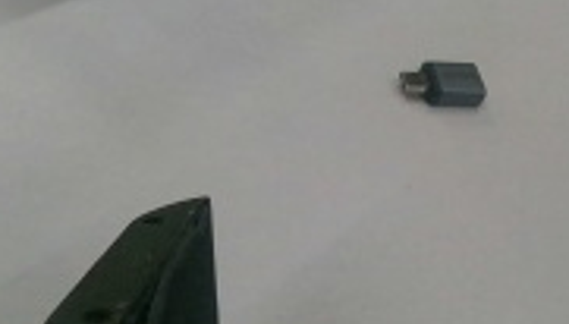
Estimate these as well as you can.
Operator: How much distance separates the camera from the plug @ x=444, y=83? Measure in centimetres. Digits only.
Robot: 21.5
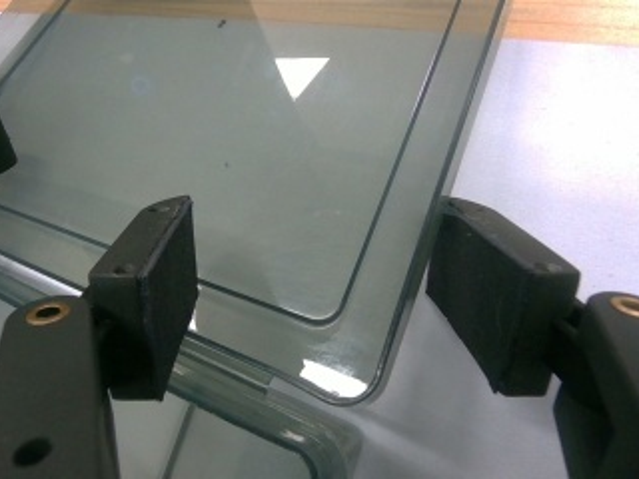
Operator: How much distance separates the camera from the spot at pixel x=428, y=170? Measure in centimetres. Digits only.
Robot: 11.5
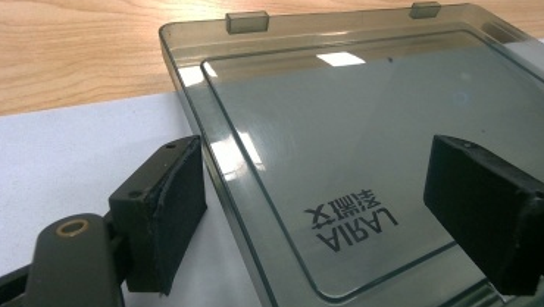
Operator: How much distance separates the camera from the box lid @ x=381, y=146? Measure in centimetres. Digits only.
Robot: 12.9
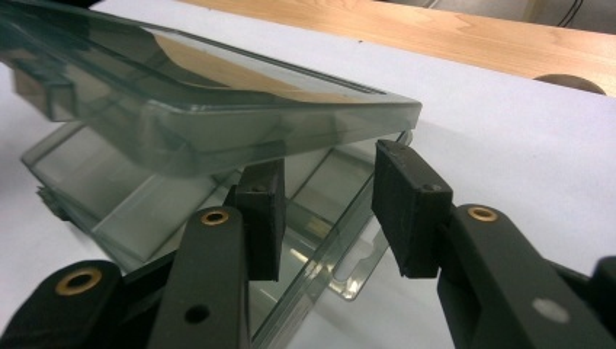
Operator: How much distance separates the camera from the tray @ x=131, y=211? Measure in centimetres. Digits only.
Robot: 15.8
